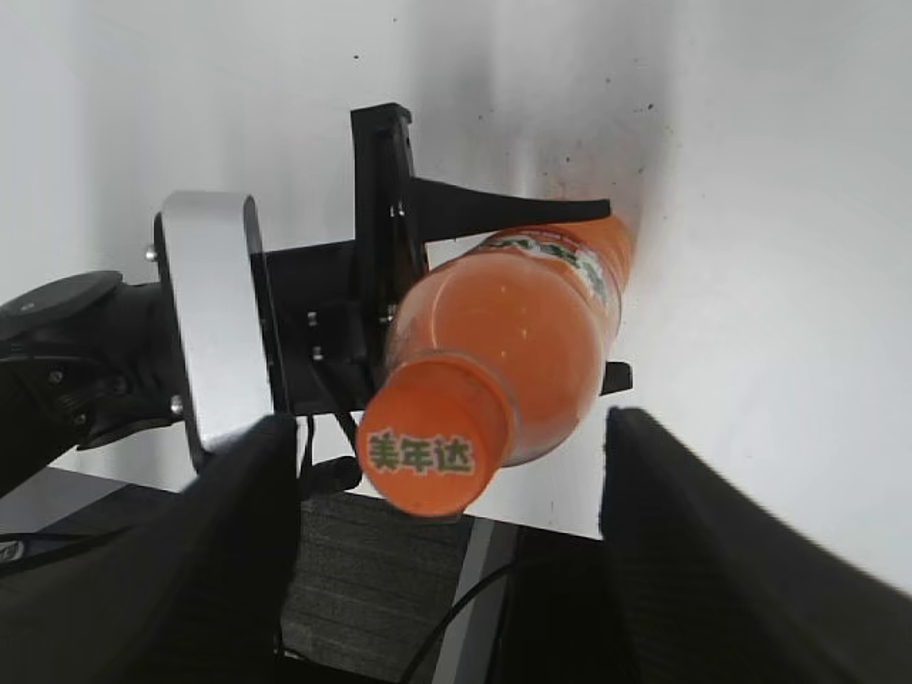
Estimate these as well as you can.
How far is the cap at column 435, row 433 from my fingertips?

approx. 17 mm

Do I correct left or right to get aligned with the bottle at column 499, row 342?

right

